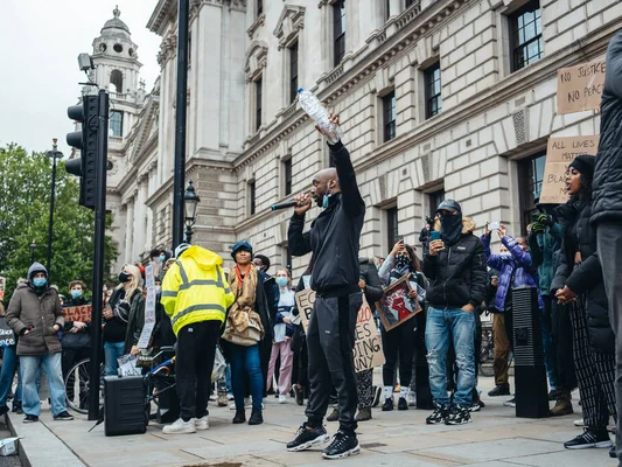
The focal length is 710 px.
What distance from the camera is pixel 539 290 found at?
784 centimetres

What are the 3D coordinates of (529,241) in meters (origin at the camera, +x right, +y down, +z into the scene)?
(2.15, 0.07, 6.92)

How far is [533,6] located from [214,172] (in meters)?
21.3

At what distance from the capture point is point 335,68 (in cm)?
2624

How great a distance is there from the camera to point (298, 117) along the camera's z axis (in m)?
29.0

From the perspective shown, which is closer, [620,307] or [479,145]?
[620,307]

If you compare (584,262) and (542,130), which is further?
(542,130)

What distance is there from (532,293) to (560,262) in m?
1.56

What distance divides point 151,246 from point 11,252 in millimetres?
9336

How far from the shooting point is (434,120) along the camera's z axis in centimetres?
1980

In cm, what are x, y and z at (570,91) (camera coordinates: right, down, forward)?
(283, -155, 769)

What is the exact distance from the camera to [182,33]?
9814 millimetres

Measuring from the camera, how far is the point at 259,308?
808 cm

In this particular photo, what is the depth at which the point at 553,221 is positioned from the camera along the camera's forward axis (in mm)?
5938

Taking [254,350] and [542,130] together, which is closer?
[254,350]

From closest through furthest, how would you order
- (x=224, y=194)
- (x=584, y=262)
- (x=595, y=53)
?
(x=584, y=262)
(x=595, y=53)
(x=224, y=194)

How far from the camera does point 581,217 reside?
4.86 m

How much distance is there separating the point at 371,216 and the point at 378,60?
513cm

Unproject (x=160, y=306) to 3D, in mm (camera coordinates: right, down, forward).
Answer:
(-1747, 847, 8243)

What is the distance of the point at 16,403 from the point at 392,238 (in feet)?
46.3

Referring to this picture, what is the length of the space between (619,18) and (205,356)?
11510mm

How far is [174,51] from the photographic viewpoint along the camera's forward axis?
44593mm

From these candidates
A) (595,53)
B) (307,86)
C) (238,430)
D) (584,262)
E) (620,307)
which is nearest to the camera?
(620,307)
